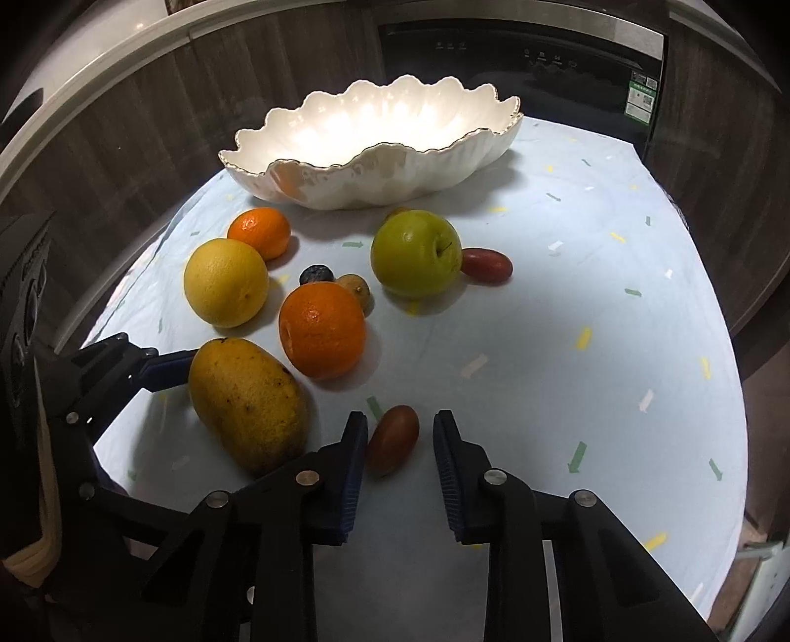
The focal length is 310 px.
Query: So how far away from us is the mango near column 248, row 400 in this picture? In inches, please. Return JSON.
Result: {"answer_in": 4}
Query: is the small red date near column 391, row 439 thinner than 1.1 inches across
Return JSON.
Result: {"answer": true}
